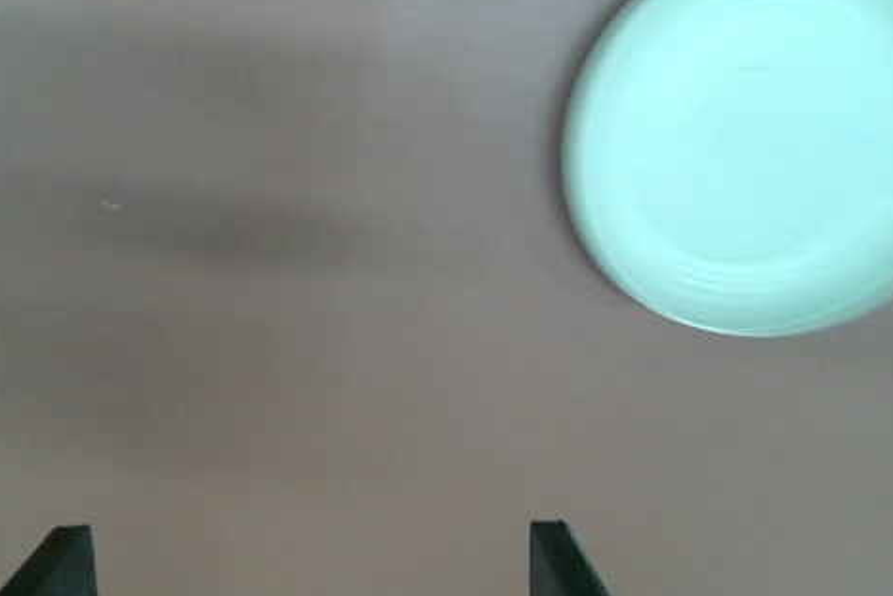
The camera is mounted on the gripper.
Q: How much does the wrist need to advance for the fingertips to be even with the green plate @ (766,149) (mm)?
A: 272 millimetres
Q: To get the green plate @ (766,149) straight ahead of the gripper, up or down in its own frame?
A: up
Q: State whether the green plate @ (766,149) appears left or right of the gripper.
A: right
